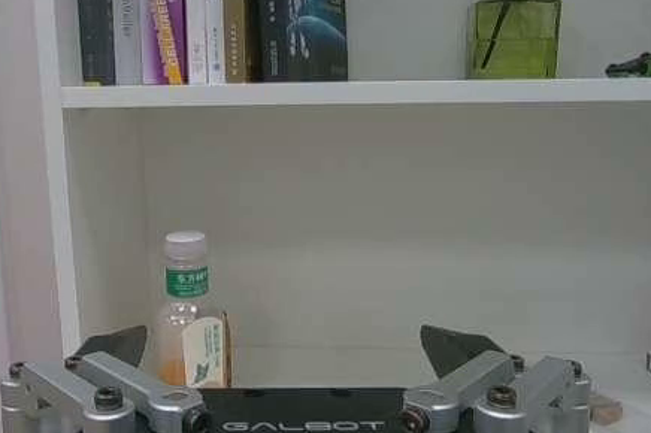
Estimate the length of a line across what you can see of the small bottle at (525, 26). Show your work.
Real size ≈ 9.4 cm
Endpoints: (471, 26), (559, 26)
Size in pixels = 559 - 471 = 88 px
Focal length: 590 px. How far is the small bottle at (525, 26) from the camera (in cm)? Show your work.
Depth = focal length × real size / size in pixels = 590 × 9.4 / 88 = 63.0 cm
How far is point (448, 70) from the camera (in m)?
0.65
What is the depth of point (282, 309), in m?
0.78
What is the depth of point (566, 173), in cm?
71.2
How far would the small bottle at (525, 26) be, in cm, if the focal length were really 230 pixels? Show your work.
Depth = focal length × real size / size in pixels = 230 × 9.4 / 88 = 24.6 cm
